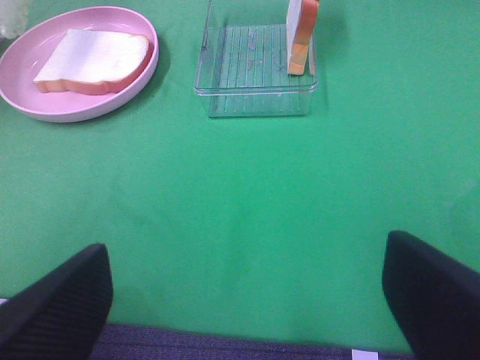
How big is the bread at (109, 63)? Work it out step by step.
Actual span ≈ 12.4 cm
Endpoints: (47, 60), (146, 65)
Span in pixels = √((146 - 47)² + (65 - 60)²) = 99 px
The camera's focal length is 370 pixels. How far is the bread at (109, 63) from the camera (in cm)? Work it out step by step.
Depth = focal length · actual span / span in pixels = 370 · 12.4 / 99 = 46.3 cm
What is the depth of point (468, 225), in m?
0.332
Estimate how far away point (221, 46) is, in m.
0.502
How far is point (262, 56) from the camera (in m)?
0.483
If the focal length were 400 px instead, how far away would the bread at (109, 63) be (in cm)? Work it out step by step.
Depth = focal length · actual span / span in pixels = 400 · 12.4 / 99 = 50.1 cm
